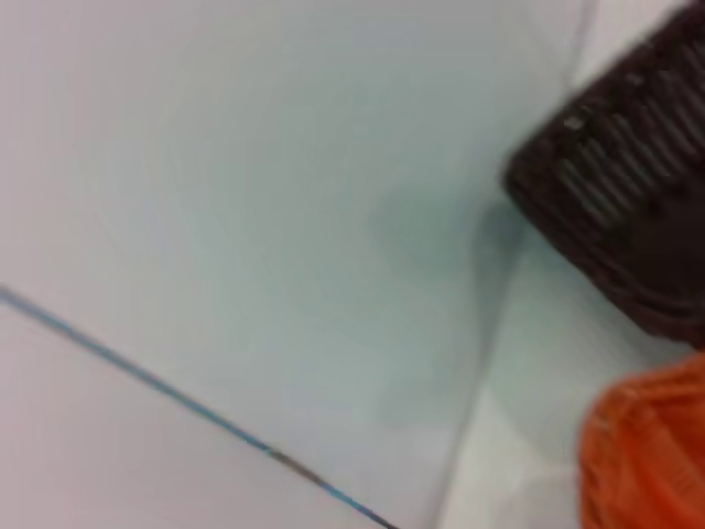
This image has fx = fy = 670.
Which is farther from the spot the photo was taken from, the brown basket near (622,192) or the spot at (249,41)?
the brown basket near (622,192)
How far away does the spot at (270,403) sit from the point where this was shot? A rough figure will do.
340 millimetres
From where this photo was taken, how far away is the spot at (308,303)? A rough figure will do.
357 millimetres
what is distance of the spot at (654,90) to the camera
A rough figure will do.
407 millimetres
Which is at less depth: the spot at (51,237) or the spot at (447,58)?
the spot at (51,237)
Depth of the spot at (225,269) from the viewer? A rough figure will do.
322 millimetres
